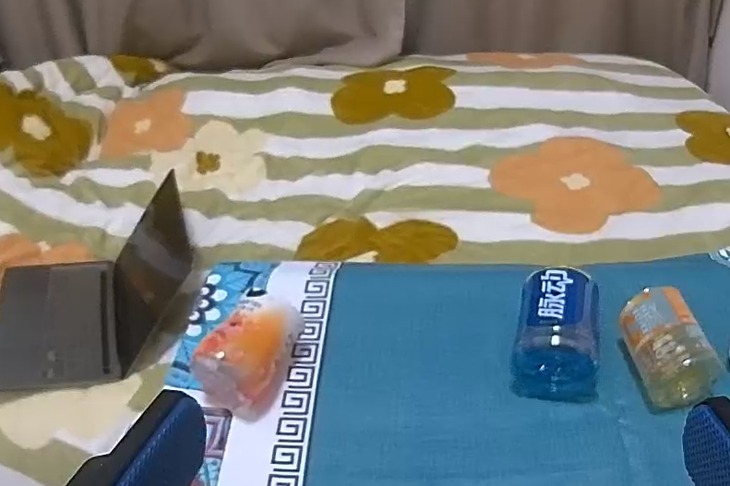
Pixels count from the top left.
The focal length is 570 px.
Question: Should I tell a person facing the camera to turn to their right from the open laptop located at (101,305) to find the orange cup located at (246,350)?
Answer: no

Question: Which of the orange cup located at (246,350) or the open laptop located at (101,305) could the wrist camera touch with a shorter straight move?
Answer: the orange cup

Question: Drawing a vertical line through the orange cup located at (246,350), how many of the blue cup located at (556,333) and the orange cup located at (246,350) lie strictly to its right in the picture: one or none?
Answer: one

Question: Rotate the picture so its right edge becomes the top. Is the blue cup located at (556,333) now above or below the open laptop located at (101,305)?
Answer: above

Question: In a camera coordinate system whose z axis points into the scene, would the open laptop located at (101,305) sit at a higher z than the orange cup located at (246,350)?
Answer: yes

